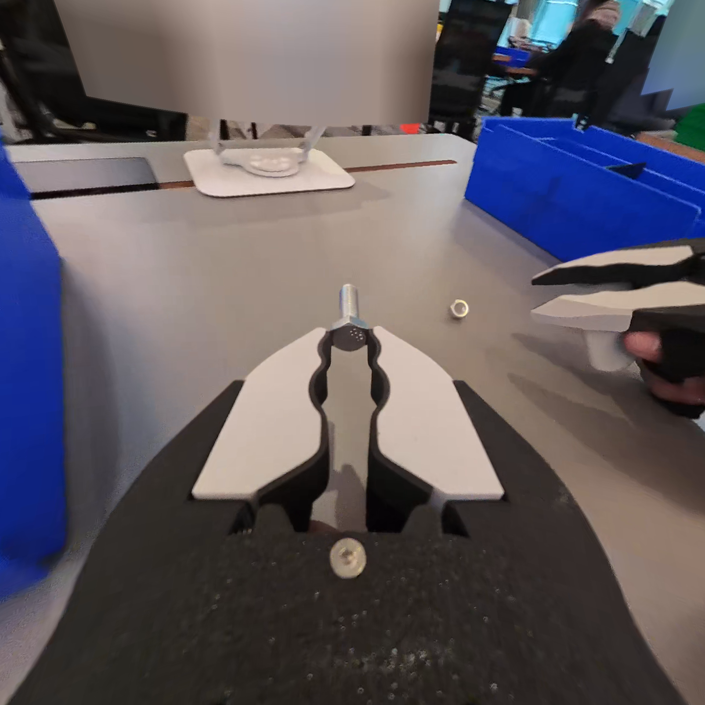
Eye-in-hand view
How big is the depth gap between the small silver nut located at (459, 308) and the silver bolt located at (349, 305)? ~14.2 cm
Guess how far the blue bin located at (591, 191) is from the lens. ~32.1 cm
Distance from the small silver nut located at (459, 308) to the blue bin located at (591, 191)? ~20.8 cm
